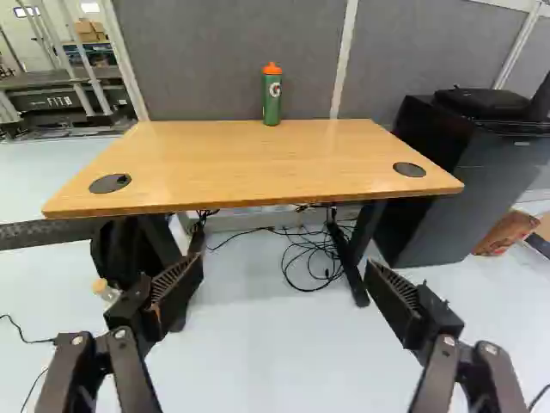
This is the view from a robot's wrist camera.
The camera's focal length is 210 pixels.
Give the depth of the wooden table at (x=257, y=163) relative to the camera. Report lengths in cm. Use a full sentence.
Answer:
Looking through the camera, the wooden table at (x=257, y=163) is about 63.0 cm away.
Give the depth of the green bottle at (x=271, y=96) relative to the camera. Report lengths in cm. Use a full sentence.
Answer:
Looking through the camera, the green bottle at (x=271, y=96) is about 80.2 cm away.
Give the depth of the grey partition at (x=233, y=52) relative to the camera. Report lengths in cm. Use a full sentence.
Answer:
Looking through the camera, the grey partition at (x=233, y=52) is about 79.0 cm away.
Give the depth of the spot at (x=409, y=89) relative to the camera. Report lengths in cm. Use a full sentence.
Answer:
Looking through the camera, the spot at (x=409, y=89) is about 96.3 cm away.
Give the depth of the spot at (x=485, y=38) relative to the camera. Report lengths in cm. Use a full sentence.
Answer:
Looking through the camera, the spot at (x=485, y=38) is about 85.3 cm away.
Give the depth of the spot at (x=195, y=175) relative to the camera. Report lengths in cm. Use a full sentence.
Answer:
Looking through the camera, the spot at (x=195, y=175) is about 57.4 cm away.
